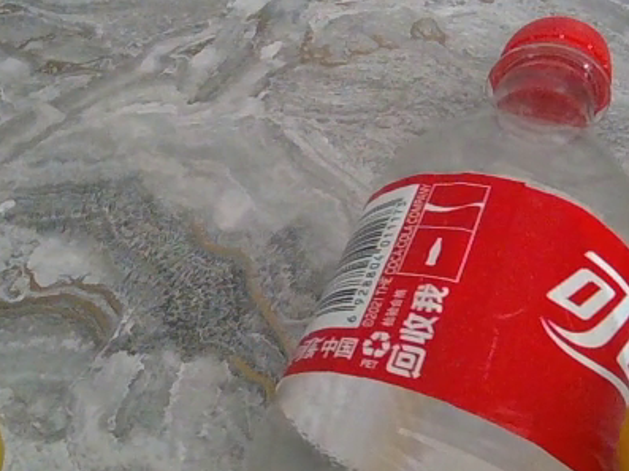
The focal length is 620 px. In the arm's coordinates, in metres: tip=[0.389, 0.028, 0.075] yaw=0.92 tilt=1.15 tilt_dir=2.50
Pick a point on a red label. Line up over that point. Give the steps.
Red label: at (482, 294)
Where the gripper would land: (307, 446)
Offset right in the image ≈ 0.028 m
Offset up in the image ≈ 0.019 m
Image right, in the arm's axes = (cos(yaw), sin(yaw)) = (cos(0.92), sin(0.92)) = (0.606, 0.796)
Image up, in the arm's axes = (-sin(yaw), cos(yaw)) = (-0.796, 0.606)
Move = offset right × image right + offset up × image up = 0.028 × (0.606, 0.796) + 0.019 × (-0.796, 0.606) = (0.002, 0.034) m
Goal = tip + move = (0.389, 0.028) + (0.002, 0.034) = (0.391, 0.062) m
Distance to move = √(0.002² + 0.034²) = 0.034 m
Lined up already (within 0.02 m)? 0.034 ≥ 0.02, so no
